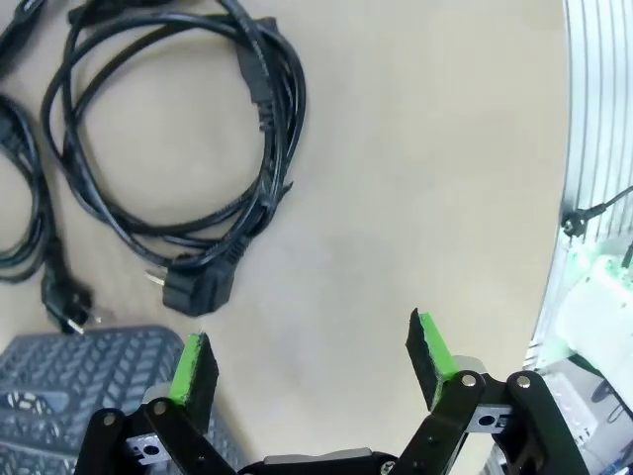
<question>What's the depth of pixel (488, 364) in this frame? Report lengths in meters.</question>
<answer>About 0.301 m.</answer>
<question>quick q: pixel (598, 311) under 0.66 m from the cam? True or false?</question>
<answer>True.</answer>
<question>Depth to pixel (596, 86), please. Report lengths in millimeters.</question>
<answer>It's roughly 323 mm from the lens.</answer>
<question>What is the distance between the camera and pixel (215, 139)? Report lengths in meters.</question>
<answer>It's roughly 0.195 m from the lens.</answer>
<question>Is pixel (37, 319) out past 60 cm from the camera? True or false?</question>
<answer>False.</answer>
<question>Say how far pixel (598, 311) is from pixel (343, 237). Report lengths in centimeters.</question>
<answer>42.6 cm or so.</answer>
